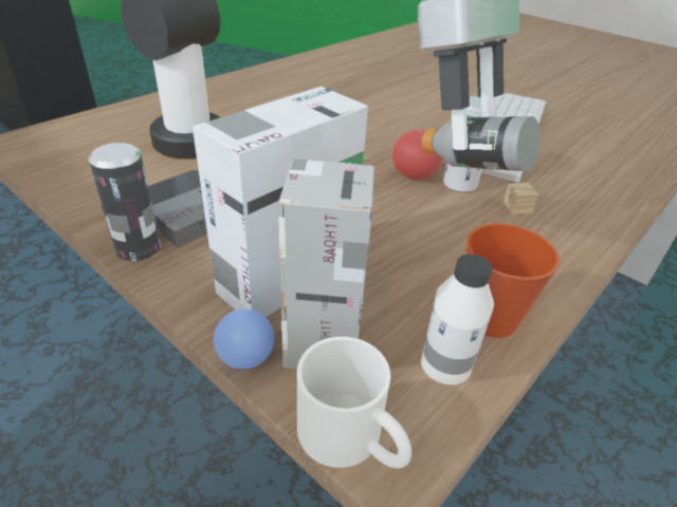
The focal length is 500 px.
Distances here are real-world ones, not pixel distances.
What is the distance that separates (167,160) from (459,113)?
0.486m

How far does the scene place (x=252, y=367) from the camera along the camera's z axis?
1.547ft

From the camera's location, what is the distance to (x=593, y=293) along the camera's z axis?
60.0 cm

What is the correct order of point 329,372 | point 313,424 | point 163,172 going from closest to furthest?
point 313,424
point 329,372
point 163,172

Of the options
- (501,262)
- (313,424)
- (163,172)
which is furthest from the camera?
(163,172)

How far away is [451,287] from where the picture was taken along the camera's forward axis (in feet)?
1.420

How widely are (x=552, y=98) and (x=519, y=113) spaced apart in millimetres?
179

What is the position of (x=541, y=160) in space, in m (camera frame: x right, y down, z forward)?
(0.351, -0.162, 0.867)

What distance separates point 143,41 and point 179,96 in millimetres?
88

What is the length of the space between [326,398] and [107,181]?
0.321 meters

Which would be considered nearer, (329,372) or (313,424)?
(313,424)

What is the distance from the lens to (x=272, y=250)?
0.496m

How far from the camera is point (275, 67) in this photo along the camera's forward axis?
117.2cm

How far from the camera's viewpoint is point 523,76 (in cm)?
120.7

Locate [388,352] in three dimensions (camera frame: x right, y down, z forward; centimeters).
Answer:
(5.1, 10.1, 51.2)

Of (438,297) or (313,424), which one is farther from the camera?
(438,297)

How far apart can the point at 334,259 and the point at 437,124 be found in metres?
0.648

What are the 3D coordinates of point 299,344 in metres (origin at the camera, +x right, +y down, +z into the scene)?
(-0.036, 0.085, 0.467)

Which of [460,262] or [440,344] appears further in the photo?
[440,344]

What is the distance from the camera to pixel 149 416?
1.321m

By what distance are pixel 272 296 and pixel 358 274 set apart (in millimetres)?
154

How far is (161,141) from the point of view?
2.592ft

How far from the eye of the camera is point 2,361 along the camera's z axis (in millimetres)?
1435
